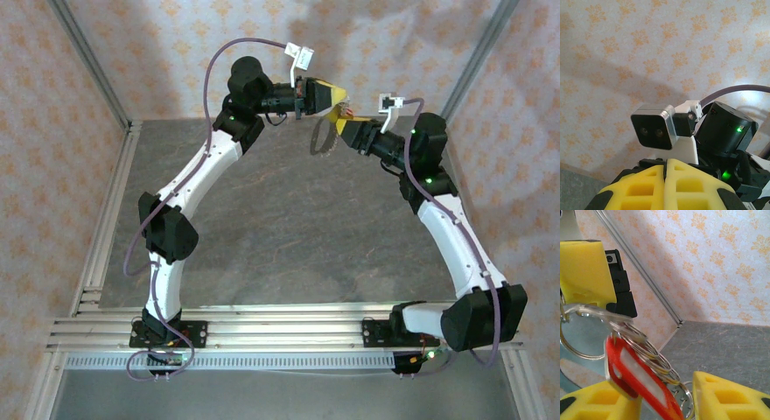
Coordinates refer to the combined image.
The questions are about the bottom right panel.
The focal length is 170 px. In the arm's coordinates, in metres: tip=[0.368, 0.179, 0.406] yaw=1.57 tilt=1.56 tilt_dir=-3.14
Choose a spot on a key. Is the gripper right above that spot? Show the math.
Key: pixel (637, 379)
Where the gripper would land: (668, 379)
Error right in the picture ~ 0.005 m, ignoring height (the point only appears left of the landing spot because of the viewpoint)
Error up in the picture ~ -0.026 m
Picture right, in the arm's axes = (cos(yaw), sin(yaw)) = (cos(1.57), sin(1.57)) = (0.001, 1.000)
Picture up, in the arm's axes = (-sin(yaw), cos(yaw)) = (-1.000, 0.001)
Move = error right * picture right + error up * picture up = 0.005 * (0.001, 1.000) + (-0.026) * (-1.000, 0.001) = (0.026, 0.005) m
Target = tip + move = (0.368, 0.179) + (0.026, 0.005) = (0.394, 0.184) m
Distance to move = sqrt(0.026**2 + 0.005**2) = 0.026 m
Lined up (within 0.02 m)? 0.026 >= 0.02, so no
